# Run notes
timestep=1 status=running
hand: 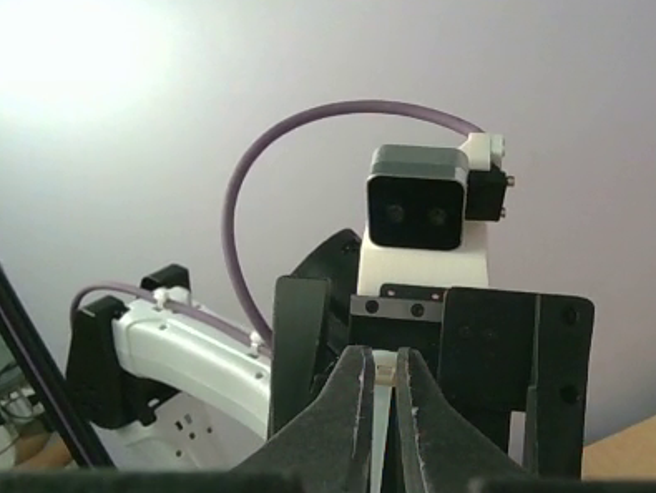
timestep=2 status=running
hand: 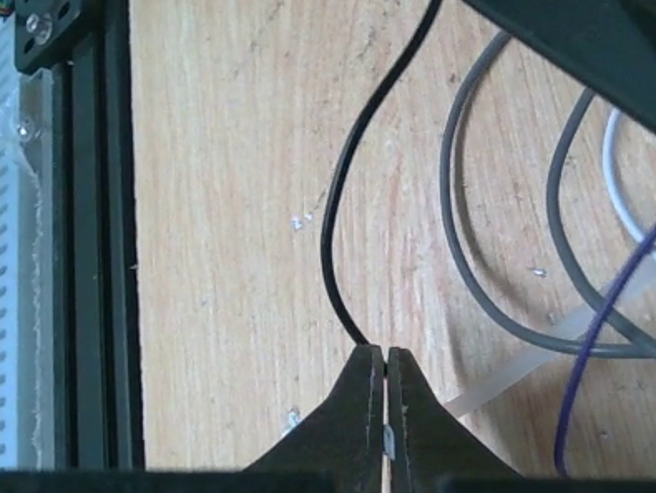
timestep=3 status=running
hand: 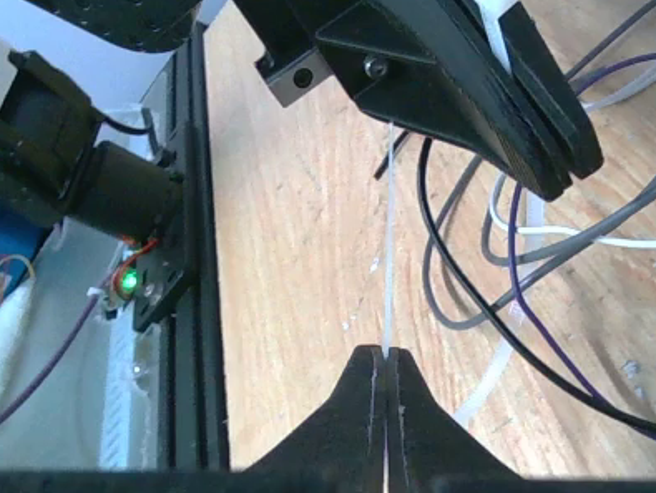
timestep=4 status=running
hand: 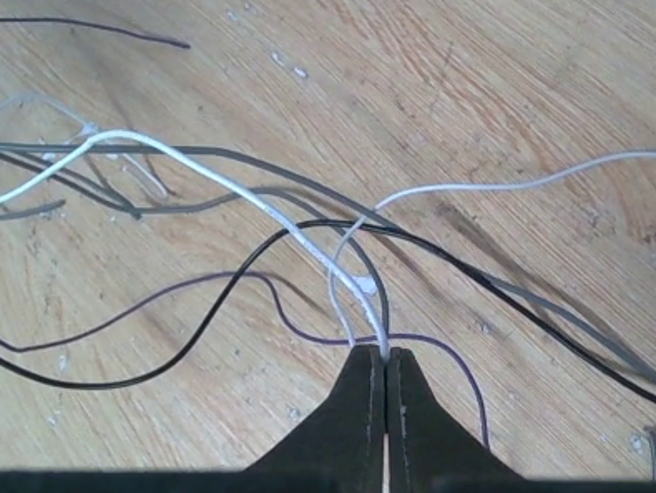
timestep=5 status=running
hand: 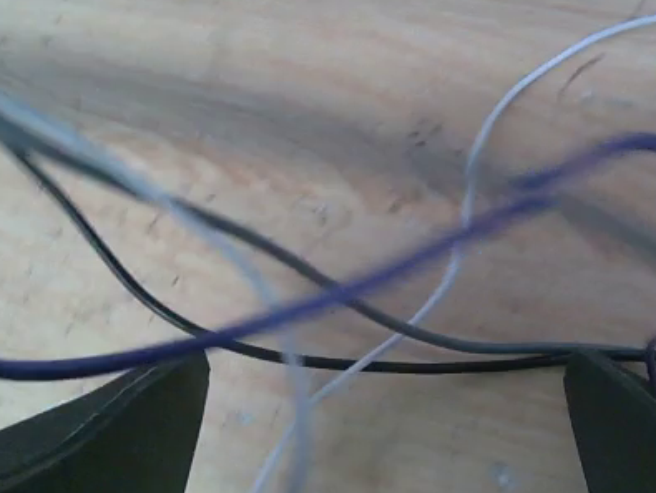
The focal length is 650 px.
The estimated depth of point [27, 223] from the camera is 8.5in.
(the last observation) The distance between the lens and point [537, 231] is 6.3in.
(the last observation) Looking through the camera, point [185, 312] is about 7.4in away.
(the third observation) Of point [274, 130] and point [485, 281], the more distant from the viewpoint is point [274, 130].
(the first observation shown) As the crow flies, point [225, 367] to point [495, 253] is 20.1in.
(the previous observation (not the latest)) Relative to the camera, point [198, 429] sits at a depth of 11.7in.
